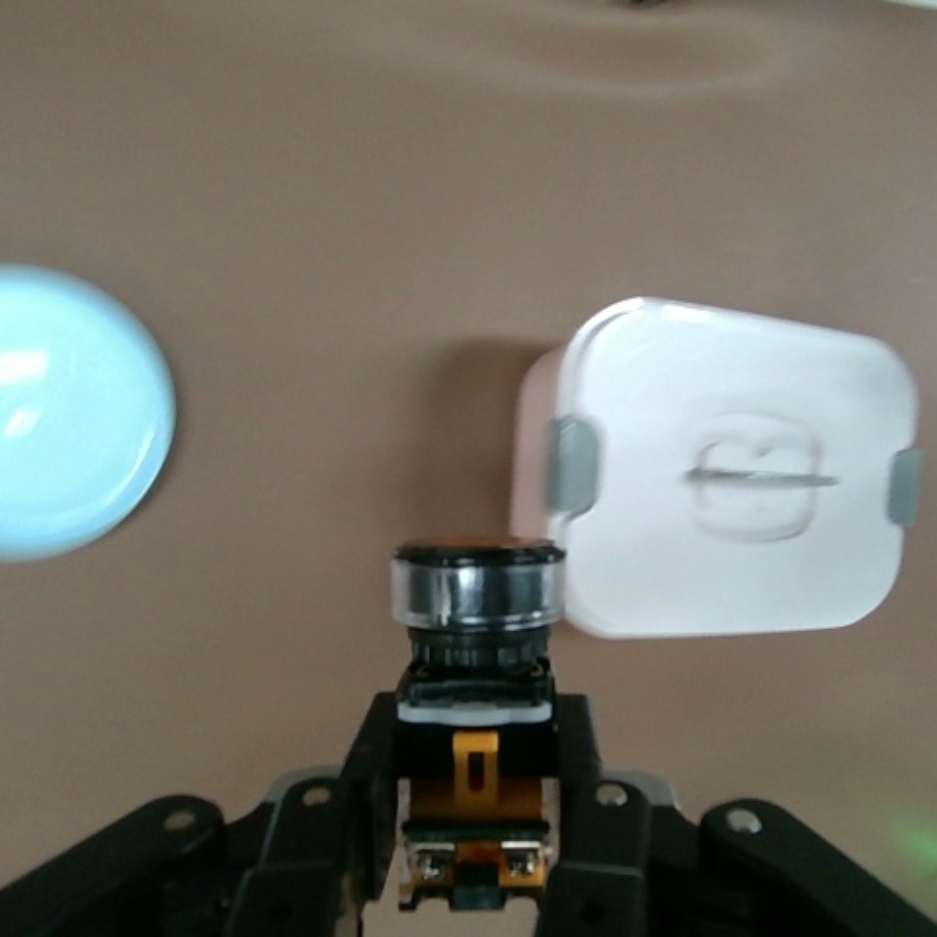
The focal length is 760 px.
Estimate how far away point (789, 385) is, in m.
0.580
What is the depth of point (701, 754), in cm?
76.3
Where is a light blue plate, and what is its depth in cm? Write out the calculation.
Position in the image: (34, 385)
Edge pixels: (36, 268), (36, 557)
Apparent size = 557 - 268 = 289 px
Physical size ≈ 19.5 cm
Distance from the camera = focal length · physical size / apparent size = 760 · 19.5 / 289 = 51.3 cm
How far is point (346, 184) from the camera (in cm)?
58.6
